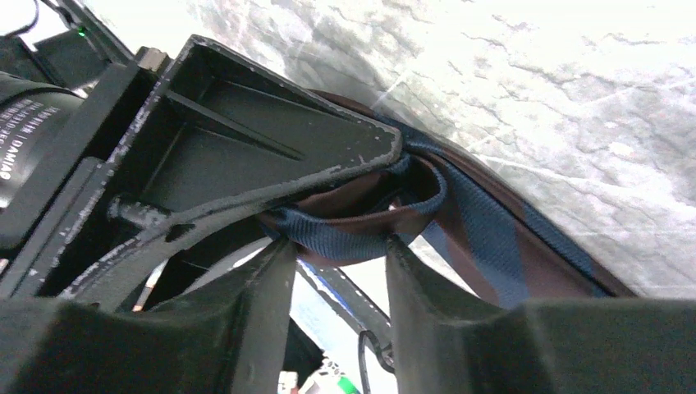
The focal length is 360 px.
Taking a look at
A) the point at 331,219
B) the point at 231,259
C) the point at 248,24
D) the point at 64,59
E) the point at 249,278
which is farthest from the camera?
the point at 64,59

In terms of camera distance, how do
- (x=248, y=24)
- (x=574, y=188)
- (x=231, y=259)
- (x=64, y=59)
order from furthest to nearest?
(x=64, y=59)
(x=248, y=24)
(x=231, y=259)
(x=574, y=188)

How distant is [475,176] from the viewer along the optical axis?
0.127 metres

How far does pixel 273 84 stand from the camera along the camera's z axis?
0.127 m

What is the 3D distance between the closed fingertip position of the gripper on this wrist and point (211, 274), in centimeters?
6.1

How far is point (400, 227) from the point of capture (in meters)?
0.131

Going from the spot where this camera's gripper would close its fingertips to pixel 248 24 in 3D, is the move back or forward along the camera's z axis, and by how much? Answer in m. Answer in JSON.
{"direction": "forward", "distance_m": 0.034}

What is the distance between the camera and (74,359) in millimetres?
30

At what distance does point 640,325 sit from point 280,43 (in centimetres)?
17.7

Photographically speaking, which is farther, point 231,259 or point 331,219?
point 231,259

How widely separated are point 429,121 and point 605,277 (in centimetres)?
7.8

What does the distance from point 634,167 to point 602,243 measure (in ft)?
0.101

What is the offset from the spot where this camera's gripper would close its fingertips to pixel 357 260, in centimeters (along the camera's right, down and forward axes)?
(0.7, 0.6, -1.4)

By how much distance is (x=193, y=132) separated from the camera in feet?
0.417

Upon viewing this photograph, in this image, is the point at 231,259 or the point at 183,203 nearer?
the point at 183,203

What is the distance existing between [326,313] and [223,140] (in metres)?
0.388

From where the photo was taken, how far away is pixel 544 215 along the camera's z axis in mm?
121

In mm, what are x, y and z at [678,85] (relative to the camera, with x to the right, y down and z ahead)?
(69, -23, 75)

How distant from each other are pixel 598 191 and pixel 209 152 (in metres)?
0.124

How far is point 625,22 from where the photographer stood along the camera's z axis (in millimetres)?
75

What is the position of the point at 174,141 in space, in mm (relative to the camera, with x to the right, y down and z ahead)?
(-64, -19, 125)

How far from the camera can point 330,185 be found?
0.127 m

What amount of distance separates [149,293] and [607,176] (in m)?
0.174

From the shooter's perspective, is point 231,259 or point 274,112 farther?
point 231,259

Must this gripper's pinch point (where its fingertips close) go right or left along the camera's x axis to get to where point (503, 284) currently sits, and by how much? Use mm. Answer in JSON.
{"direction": "right", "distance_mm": 66}

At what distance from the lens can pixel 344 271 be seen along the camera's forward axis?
0.316 m

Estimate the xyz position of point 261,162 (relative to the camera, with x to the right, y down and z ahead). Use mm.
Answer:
(-32, -12, 124)
